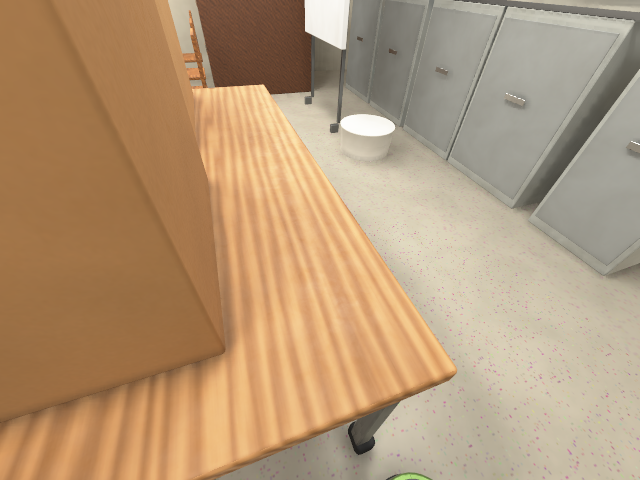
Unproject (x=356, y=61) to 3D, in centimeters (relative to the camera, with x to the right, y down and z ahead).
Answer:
(55.7, -272.3, 411.8)

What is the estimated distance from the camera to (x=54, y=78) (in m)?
0.178

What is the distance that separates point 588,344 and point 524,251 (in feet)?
2.240

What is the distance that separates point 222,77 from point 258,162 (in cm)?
374.0

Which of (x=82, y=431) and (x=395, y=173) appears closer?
(x=82, y=431)

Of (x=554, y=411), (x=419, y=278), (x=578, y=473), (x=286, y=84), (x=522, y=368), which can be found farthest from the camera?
(x=286, y=84)

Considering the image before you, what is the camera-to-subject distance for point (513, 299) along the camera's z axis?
1634 millimetres

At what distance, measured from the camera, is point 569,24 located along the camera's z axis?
167.4 centimetres

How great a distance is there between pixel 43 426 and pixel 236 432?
29.3 centimetres

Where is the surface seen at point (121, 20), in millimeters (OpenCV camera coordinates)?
(-217, -239, 295)

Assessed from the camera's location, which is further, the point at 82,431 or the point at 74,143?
the point at 82,431

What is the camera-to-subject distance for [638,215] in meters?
1.555

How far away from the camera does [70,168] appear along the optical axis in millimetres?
216

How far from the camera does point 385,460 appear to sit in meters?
1.069

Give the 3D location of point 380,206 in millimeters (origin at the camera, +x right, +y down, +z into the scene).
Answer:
(507, -281, 2261)

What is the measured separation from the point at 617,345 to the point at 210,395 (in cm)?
205.6

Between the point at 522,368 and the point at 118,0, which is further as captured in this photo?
the point at 522,368

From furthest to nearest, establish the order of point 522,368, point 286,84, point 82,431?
point 286,84 → point 522,368 → point 82,431

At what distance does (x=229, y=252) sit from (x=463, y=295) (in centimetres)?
149.6

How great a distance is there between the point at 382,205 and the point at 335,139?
1307 mm

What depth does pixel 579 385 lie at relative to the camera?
129.3 centimetres

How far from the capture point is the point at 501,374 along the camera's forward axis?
4.324 ft

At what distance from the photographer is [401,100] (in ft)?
10.884
